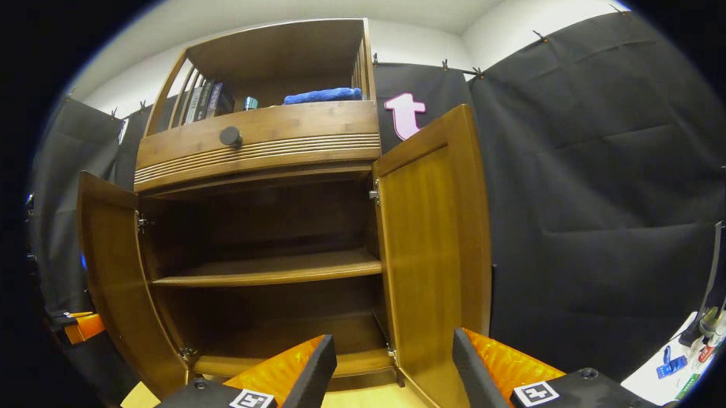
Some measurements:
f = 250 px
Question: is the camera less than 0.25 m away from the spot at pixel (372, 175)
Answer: No.

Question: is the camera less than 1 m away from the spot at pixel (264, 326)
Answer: Yes.

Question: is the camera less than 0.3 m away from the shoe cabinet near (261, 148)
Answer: No.

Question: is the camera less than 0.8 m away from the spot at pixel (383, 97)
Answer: No.

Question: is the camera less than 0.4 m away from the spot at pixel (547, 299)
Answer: No.

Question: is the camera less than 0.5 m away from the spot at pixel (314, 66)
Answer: No.

